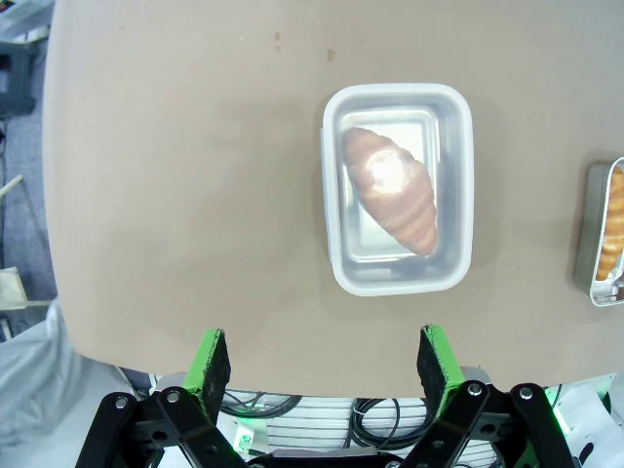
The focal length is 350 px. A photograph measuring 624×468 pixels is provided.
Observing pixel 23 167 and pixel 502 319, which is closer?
pixel 502 319

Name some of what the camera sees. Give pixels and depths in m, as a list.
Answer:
- lidded tub (399, 188): 0.310 m

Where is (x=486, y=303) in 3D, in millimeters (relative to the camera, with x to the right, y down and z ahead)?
(211, 78, 390)

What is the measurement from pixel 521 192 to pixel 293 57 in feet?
0.947

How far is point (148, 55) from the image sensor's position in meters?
0.329

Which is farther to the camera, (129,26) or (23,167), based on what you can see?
(23,167)

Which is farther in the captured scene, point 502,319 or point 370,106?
point 502,319

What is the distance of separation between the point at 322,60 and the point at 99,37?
10.74 inches

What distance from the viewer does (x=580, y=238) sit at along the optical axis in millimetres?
360

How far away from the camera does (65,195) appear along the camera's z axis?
1.236ft

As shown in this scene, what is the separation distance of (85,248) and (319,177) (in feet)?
1.029

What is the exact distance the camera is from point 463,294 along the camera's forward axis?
15.25 inches

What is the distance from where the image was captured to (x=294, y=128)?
347 mm

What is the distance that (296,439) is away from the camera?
61.9 centimetres

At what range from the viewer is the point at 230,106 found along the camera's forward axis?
343 mm

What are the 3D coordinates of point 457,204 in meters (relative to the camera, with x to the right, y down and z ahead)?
(0.150, -0.036, 0.341)

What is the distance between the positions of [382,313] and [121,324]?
34.2 cm

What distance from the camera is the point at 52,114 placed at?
1.143ft
